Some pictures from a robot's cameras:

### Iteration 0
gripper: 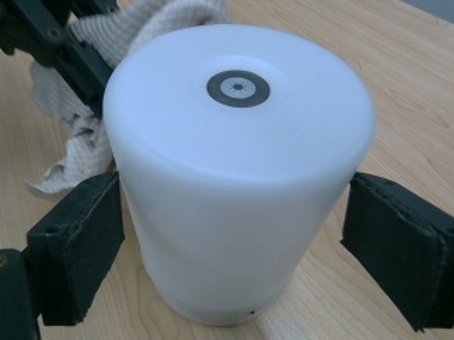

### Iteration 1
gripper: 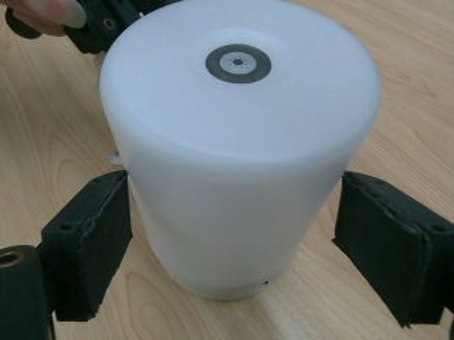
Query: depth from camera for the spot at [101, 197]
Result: 3.0 inches
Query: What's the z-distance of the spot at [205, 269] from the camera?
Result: 5.2 inches
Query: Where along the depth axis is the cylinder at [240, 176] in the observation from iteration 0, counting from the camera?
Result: 3.0 inches
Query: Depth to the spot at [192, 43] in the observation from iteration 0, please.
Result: 4.4 inches
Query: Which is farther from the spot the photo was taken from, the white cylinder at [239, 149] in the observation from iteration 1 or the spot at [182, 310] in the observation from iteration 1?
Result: the spot at [182, 310] in the observation from iteration 1
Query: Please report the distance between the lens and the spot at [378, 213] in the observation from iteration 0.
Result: 3.3 inches
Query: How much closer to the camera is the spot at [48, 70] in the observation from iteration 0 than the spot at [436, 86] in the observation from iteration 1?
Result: 4.9 inches
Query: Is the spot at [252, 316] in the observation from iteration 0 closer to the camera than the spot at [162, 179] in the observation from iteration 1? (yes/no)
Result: no
